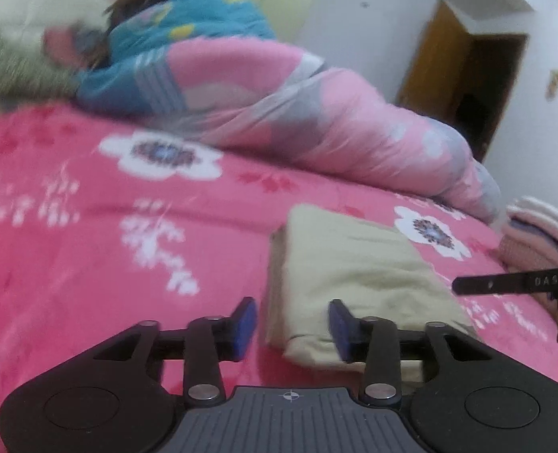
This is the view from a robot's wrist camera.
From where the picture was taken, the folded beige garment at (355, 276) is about 24.7 centimeters away.
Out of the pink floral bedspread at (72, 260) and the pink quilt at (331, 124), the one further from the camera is the pink quilt.
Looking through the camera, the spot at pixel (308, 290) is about 22.1 centimeters away.
